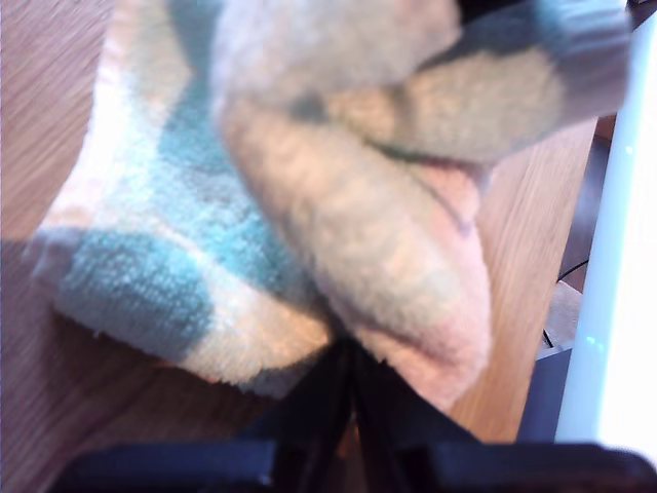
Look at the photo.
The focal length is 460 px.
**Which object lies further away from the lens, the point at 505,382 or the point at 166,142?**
the point at 505,382

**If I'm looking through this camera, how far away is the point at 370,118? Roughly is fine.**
~99 millimeters

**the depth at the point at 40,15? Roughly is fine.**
~141 millimeters

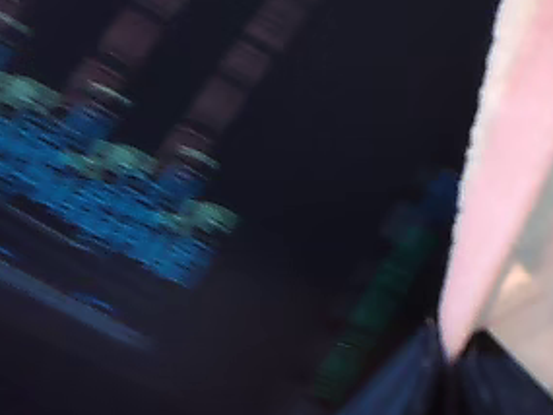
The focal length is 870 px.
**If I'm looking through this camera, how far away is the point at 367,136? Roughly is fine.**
~301 millimeters

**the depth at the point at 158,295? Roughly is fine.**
~288 millimeters

